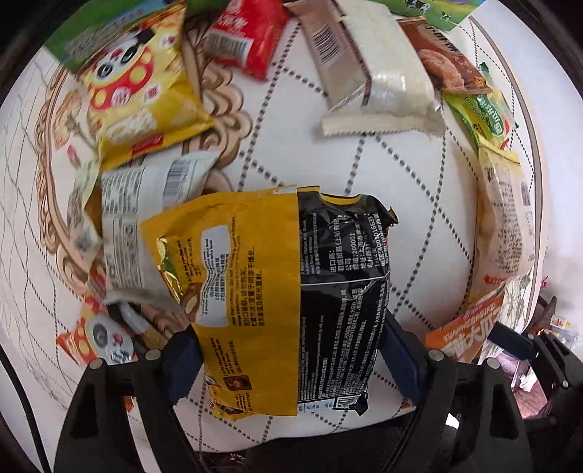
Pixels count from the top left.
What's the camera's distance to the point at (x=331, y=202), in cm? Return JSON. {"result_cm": 10.2}
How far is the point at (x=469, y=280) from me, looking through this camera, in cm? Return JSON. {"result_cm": 12.6}
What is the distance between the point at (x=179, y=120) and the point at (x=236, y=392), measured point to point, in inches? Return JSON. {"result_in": 6.0}
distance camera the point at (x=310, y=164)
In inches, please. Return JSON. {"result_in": 4.2}
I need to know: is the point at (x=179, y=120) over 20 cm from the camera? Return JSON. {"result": false}
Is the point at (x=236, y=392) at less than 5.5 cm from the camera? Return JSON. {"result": false}
